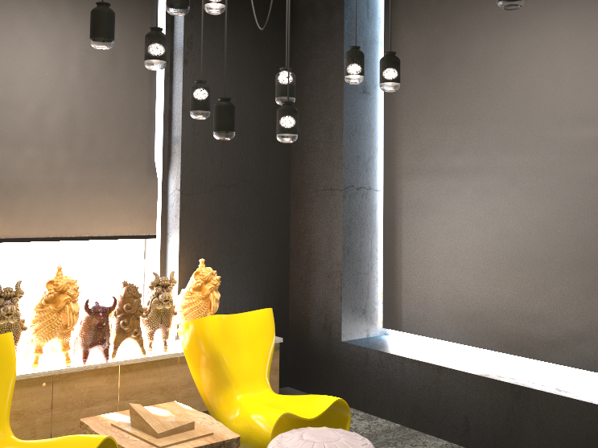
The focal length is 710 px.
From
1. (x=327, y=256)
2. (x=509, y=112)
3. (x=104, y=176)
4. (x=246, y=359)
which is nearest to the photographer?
(x=246, y=359)

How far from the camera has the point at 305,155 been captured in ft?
20.1

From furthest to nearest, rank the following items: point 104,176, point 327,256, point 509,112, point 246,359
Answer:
point 327,256 > point 104,176 > point 509,112 > point 246,359

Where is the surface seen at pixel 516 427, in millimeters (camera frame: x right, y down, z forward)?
(1343, 1250, 4567)

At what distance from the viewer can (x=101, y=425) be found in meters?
4.25

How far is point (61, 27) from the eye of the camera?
5159 millimetres

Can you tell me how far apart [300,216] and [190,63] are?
1.62 meters

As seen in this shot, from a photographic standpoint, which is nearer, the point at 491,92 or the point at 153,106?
the point at 491,92

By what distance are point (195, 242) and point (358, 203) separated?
136 centimetres

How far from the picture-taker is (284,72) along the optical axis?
4.27 m

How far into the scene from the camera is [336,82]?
5.80 metres

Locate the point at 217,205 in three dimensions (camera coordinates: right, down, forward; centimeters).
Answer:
(-66, -15, 582)

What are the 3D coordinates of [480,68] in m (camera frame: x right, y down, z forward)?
(1.35, -1.15, 5.20)

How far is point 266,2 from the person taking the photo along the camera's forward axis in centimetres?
605

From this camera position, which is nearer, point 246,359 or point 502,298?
point 246,359

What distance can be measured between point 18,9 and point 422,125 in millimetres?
3171

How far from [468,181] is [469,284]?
0.76 m

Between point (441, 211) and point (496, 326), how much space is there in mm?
945

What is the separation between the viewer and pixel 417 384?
519 centimetres

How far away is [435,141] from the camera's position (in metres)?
5.55

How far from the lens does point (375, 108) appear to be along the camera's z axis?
596 centimetres

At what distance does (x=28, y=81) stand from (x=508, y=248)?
3.62m
